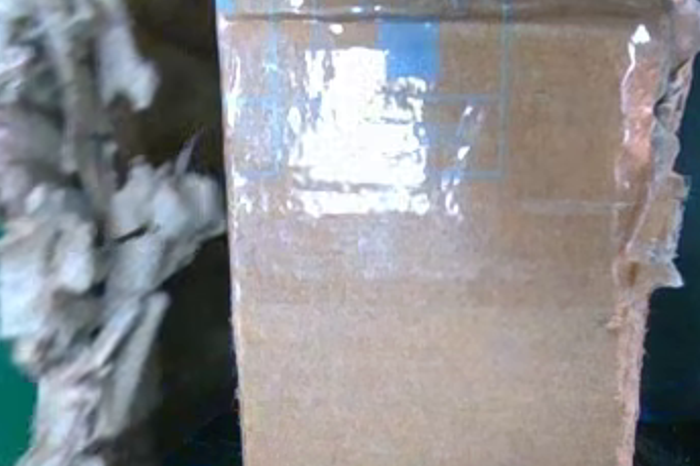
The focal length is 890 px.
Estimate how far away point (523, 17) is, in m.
0.10
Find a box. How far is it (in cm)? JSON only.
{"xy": [428, 369], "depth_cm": 11.5}
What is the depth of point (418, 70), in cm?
10.6
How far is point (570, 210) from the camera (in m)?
0.11
